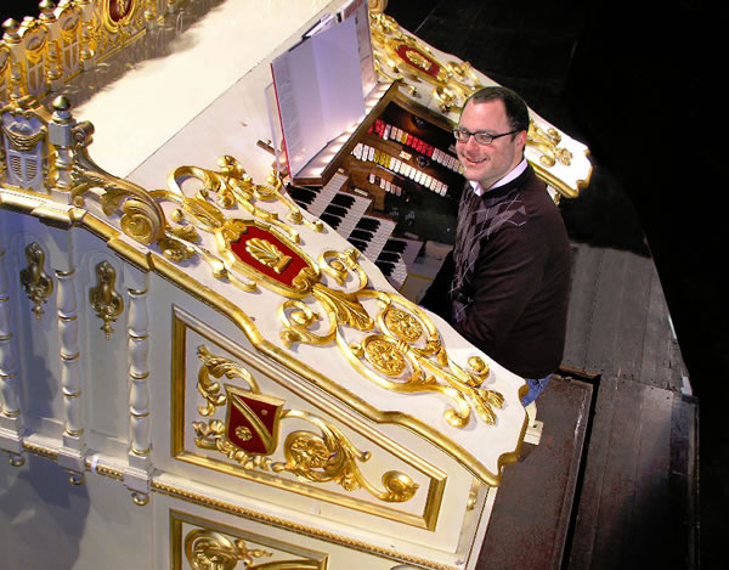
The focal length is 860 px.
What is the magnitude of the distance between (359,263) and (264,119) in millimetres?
844

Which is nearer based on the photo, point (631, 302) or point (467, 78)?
point (467, 78)

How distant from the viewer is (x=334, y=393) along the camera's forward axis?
2.40 metres

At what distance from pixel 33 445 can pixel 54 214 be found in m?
0.94

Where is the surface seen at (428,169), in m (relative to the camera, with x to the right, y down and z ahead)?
(0.31, -0.57, 4.19)

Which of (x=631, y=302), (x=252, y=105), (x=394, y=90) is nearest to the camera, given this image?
(x=252, y=105)

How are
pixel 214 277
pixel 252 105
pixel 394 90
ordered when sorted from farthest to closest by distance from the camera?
1. pixel 394 90
2. pixel 252 105
3. pixel 214 277

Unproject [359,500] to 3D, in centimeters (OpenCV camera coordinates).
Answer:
(-2, 67, 266)

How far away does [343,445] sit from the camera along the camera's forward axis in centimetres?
254

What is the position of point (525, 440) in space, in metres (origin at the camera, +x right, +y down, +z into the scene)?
(0.72, 0.70, 3.82)

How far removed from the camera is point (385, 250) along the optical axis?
12.3 ft

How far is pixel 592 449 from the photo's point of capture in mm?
3955

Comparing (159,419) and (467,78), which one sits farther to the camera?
(467,78)

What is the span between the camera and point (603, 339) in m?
4.70

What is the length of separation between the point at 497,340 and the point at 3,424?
169cm

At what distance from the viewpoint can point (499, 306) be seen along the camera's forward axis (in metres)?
2.94

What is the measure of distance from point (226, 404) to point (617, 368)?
8.43 feet

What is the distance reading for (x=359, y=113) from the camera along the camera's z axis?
3.57 m

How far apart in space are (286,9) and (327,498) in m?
2.41

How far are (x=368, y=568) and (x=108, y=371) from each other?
40.7 inches

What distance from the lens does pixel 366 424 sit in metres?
2.47

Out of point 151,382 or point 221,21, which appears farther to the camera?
point 221,21

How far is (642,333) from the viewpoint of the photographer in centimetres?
479
